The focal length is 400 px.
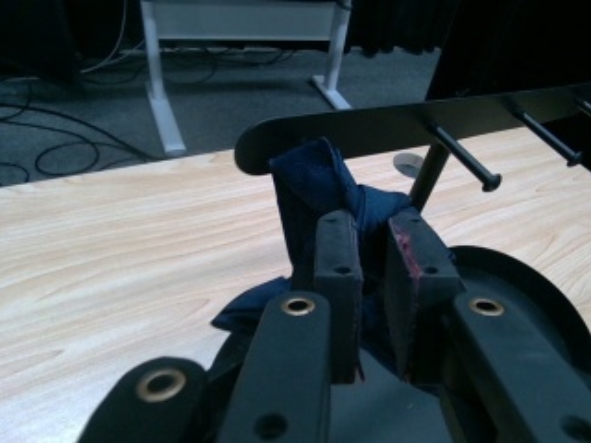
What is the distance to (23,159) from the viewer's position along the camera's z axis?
1258mm

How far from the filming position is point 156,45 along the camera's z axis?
4.573 ft

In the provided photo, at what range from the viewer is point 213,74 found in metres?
1.72

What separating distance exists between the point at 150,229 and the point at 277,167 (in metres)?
0.26

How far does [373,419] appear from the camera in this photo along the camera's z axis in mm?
259

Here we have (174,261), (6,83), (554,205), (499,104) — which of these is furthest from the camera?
(6,83)

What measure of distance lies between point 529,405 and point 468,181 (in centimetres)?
44.8

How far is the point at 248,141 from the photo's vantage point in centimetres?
12.3

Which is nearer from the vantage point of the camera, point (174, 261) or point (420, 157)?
point (174, 261)

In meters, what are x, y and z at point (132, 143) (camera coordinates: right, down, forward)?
(-0.541, -0.262, 1.374)

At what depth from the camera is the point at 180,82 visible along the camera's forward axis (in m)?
1.64

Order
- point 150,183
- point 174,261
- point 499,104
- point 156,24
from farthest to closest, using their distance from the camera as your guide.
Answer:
point 156,24, point 150,183, point 174,261, point 499,104

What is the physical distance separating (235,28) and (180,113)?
366 mm

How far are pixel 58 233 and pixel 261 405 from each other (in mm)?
341

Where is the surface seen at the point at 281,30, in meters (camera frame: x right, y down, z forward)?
(-0.051, -0.722, 1.511)

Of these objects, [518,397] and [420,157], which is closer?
[518,397]

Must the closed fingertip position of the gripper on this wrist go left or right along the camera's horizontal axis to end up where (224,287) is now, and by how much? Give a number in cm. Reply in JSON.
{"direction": "left", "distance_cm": 7.5}

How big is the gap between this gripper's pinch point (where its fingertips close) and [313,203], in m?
0.02

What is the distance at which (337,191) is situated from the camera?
0.12 m

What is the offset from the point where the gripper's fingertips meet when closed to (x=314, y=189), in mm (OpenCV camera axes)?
(-14, -16, 8)

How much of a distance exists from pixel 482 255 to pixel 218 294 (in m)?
0.23

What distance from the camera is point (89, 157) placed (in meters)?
1.30

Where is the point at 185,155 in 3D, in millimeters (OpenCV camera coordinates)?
(-358, -215, 1342)

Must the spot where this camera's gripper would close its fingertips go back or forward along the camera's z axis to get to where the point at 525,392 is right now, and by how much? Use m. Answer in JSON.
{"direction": "back", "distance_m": 0.063}

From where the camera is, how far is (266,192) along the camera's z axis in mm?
399

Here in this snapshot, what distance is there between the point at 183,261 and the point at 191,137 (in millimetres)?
1156
